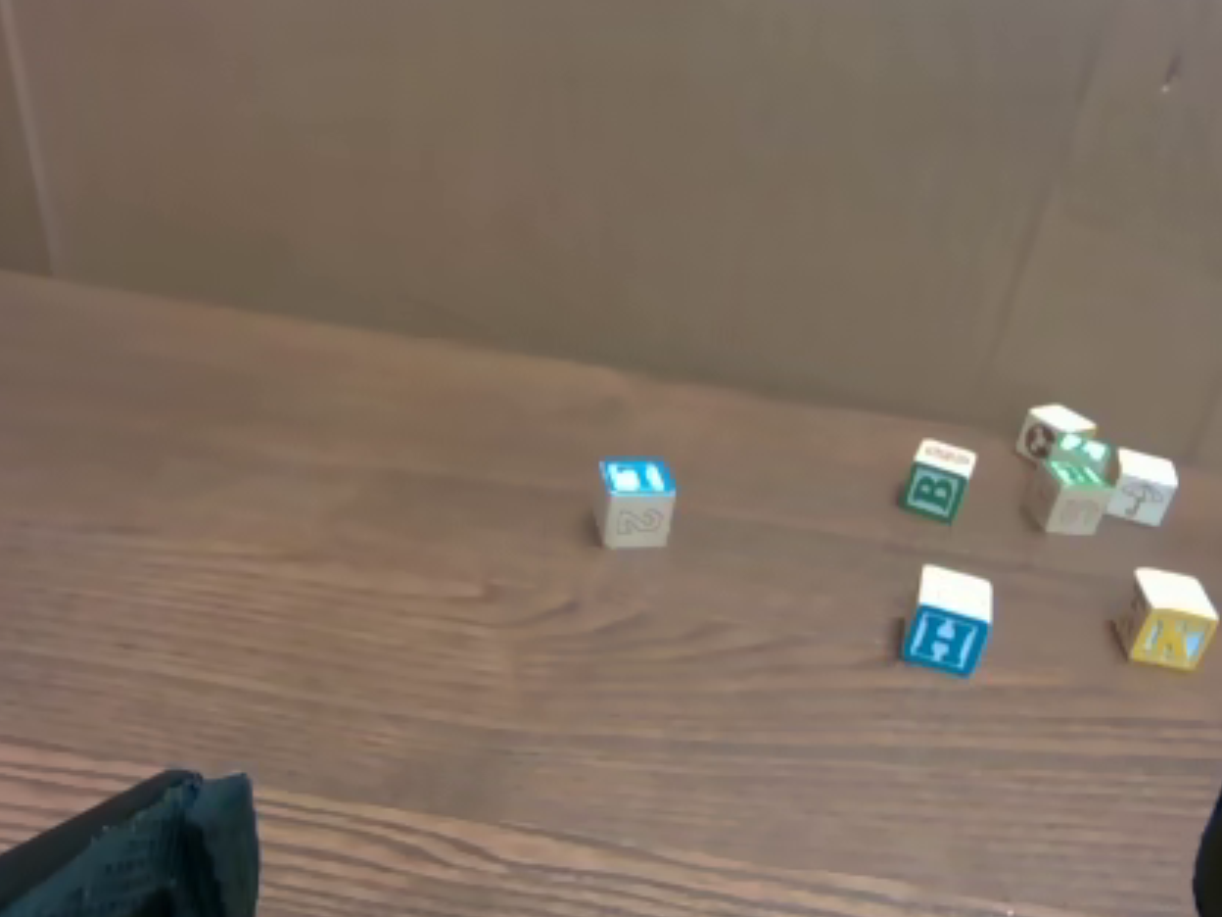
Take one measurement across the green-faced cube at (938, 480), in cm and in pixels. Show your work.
Physical size ≈ 3.9 cm
Edge pixels: (927, 515), (950, 446)
Size in the image = √((950 - 927)² + (515 - 446)²) = 73 px
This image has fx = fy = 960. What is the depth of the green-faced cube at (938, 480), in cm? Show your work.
Distance from the camera = focal length · physical size / size in the image = 960 · 3.9 / 73 = 51.3 cm
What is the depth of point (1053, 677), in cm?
40.4
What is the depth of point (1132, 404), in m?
0.617
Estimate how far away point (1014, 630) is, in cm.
43.1
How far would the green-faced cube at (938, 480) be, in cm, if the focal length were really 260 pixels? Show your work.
Distance from the camera = focal length · physical size / size in the image = 260 · 3.9 / 73 = 13.9 cm
